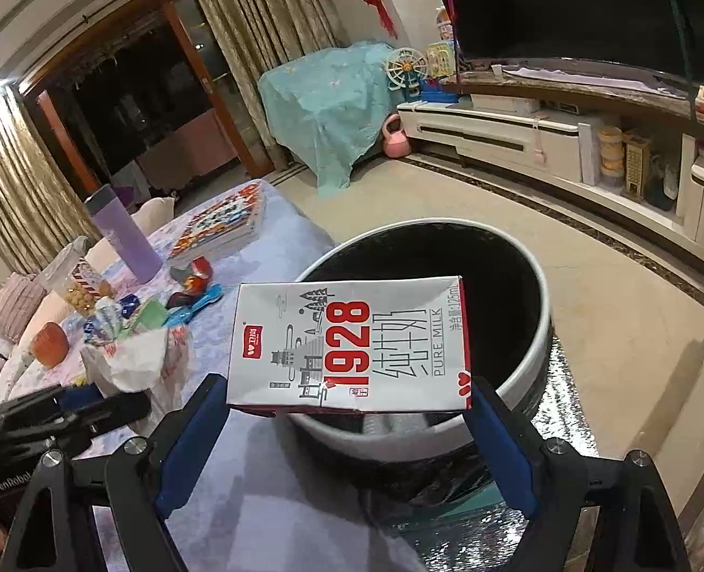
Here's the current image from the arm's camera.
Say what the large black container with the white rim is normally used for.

Holding rubbish

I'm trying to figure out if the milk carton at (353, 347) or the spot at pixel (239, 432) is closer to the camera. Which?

the milk carton at (353, 347)

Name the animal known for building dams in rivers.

Beaver

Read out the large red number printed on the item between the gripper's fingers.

1928

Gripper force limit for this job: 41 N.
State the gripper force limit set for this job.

41 N

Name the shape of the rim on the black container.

Round

